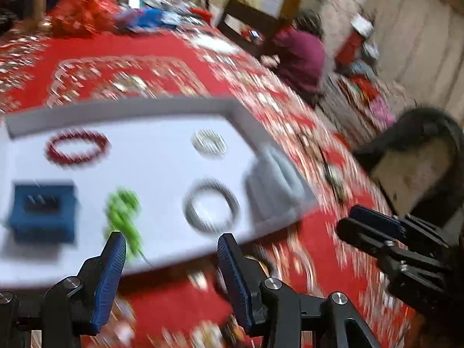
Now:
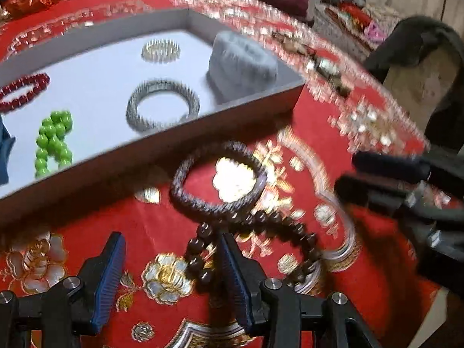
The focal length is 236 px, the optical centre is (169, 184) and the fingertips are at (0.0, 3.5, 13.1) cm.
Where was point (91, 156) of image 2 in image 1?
[164, 253]
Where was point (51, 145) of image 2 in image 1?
[127, 229]
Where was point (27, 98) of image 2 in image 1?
[88, 159]
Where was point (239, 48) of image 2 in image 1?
[279, 171]
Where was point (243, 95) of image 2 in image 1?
[273, 215]
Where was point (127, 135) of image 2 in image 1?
[186, 230]
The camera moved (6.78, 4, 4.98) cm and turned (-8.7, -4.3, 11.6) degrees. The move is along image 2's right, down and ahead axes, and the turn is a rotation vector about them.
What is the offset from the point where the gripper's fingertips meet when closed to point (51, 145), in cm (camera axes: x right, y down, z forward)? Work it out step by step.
In image 1: (127, 229)
Lens distortion: too large to triangulate
Estimated depth ≈ 15.8 cm
Right of the camera ≈ -8.8 cm
Down from the camera ≈ -2.9 cm
From the fingertips = (right, down, depth) - fingertips = (-8.8, -2.9, 15.8) - (0.0, 3.5, 13.1) = (-8.8, -6.4, 2.7) cm
Would the fingertips close on that exact spot? no
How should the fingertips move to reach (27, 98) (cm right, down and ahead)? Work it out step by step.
In image 1: (88, 159)
Lens distortion: too large to triangulate
Estimated depth ≈ 19.8 cm
Right of the camera ≈ -14.6 cm
Down from the camera ≈ -8.8 cm
From the fingertips = (right, down, depth) - fingertips = (-14.6, -8.8, 19.8) - (0.0, 3.5, 13.1) = (-14.6, -12.3, 6.7) cm
Would the fingertips close on that exact spot? no
